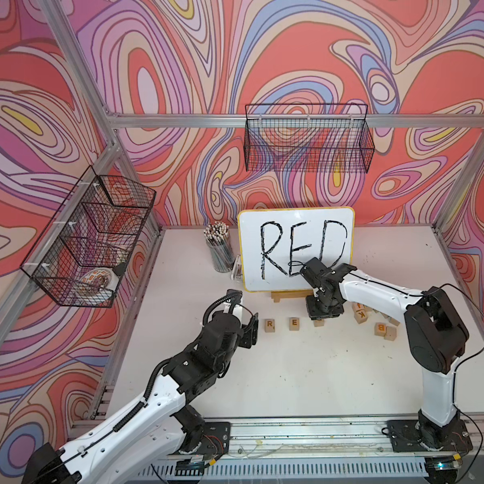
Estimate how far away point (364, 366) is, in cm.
86.6
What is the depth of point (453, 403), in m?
0.605
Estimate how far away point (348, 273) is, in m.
0.676
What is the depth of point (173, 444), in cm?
60.8
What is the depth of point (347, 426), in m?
0.775
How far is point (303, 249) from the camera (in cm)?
91.8
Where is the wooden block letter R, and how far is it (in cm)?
(270, 325), 91.8 cm
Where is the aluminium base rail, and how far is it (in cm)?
(206, 449), 72.9 cm
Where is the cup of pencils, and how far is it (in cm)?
(217, 235), 94.7 cm
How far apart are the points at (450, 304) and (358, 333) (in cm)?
43.7
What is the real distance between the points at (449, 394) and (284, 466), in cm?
42.3
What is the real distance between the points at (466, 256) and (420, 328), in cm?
74.4
